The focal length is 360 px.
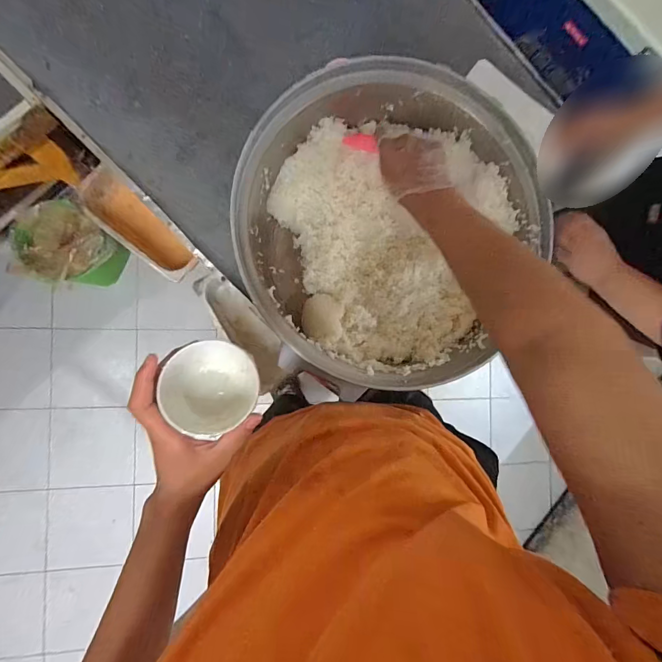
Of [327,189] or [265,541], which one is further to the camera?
[327,189]

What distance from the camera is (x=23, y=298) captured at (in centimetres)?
128.7

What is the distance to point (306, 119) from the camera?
56.9 centimetres

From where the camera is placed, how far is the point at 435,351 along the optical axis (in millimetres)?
577

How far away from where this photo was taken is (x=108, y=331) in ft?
4.53

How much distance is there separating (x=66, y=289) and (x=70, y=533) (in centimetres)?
93.2

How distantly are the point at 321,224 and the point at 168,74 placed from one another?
0.41 m

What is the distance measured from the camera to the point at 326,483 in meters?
0.35

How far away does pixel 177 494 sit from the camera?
0.36 meters

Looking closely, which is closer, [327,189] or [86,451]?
[327,189]

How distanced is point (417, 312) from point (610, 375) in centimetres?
36.4

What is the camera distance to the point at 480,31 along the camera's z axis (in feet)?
2.47

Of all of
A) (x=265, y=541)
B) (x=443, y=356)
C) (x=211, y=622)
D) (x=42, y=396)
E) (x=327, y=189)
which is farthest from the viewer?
(x=42, y=396)

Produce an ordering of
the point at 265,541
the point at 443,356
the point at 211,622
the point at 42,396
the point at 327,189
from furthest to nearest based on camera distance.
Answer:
the point at 42,396 > the point at 327,189 > the point at 443,356 > the point at 265,541 > the point at 211,622

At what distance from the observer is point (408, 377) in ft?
1.73

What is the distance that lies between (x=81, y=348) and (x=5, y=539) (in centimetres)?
75.4

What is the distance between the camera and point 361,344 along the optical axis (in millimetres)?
613

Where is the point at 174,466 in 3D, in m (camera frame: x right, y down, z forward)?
(-0.155, 0.134, 0.352)

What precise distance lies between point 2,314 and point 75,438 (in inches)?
20.50

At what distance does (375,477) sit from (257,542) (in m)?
0.13

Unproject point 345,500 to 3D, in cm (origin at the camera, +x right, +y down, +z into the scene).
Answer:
(1.4, 15.7, 33.0)

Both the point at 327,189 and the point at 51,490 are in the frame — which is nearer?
the point at 327,189

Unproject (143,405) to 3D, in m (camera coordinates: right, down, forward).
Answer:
(-0.169, 0.068, 0.323)
